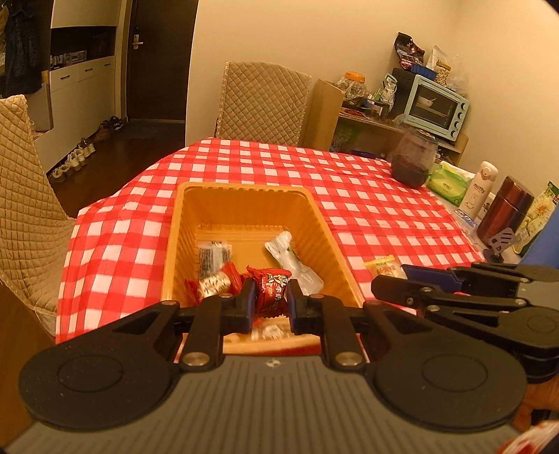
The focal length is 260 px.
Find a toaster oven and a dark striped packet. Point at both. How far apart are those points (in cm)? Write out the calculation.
Toaster oven: pixel (437, 108), depth ≈ 121.6 cm
Dark striped packet: pixel (213, 253), depth ≈ 35.0 cm
Gap in the image plane ≈ 127.7 cm
Depth gap = 121.6 - 35.0 = 86.6 cm
Total distance = √(gap in the image plane² + depth gap²) = √(127.7² + 86.6²) = 154.3 cm
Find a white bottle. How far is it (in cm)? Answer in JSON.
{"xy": [479, 189], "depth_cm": 57.7}
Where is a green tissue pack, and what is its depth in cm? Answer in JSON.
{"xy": [449, 182], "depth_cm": 70.8}
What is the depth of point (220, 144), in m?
0.70
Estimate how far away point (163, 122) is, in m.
2.88
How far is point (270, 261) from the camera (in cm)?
38.8
